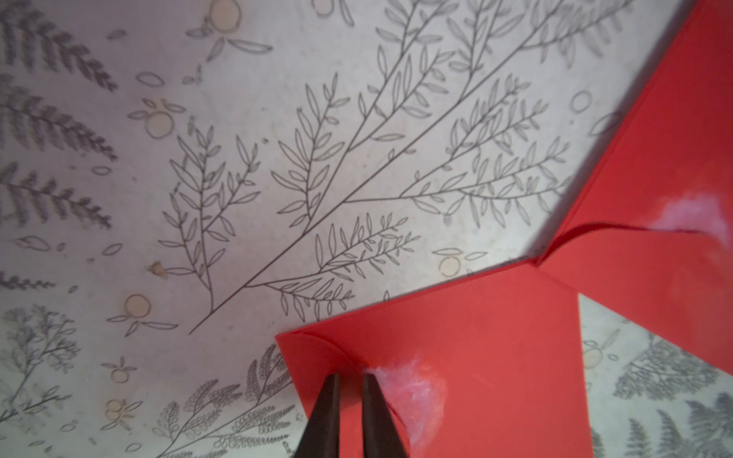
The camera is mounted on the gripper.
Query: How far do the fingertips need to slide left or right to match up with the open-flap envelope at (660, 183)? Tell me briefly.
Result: Roughly 10.0 cm right for the open-flap envelope at (660, 183).
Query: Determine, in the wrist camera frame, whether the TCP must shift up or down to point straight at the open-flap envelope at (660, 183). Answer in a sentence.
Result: The gripper should go up.
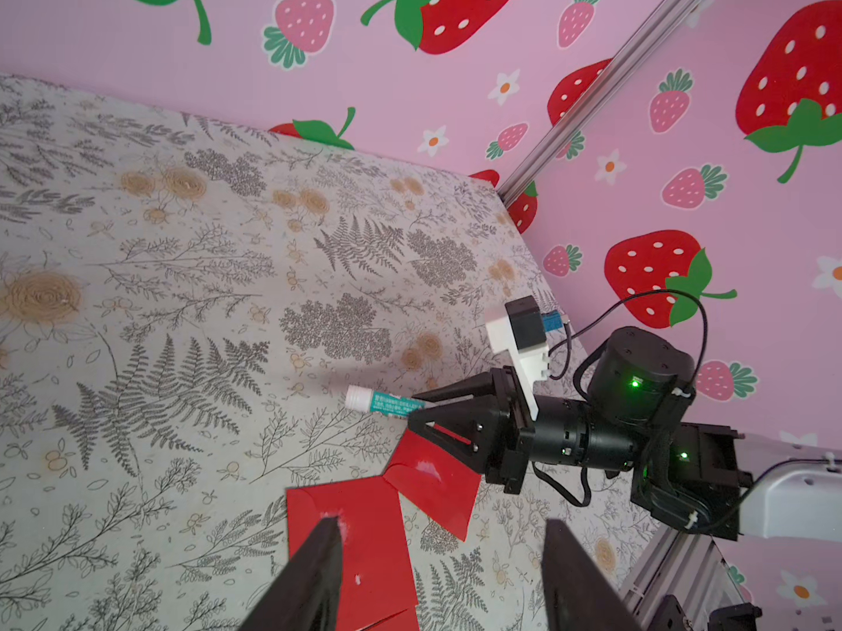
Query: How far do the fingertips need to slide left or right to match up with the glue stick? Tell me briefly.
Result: Roughly 7.2 cm left for the glue stick.
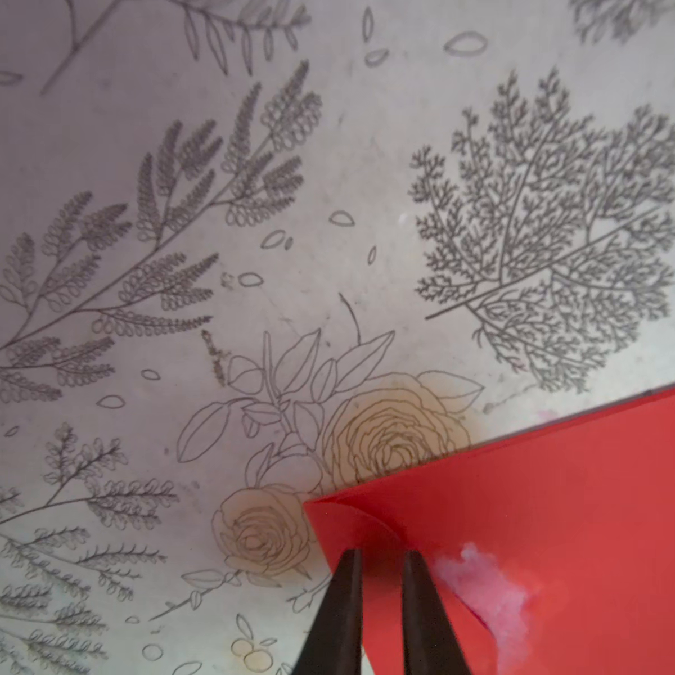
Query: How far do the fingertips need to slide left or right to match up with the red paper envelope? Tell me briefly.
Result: Roughly 5.4 cm right for the red paper envelope.
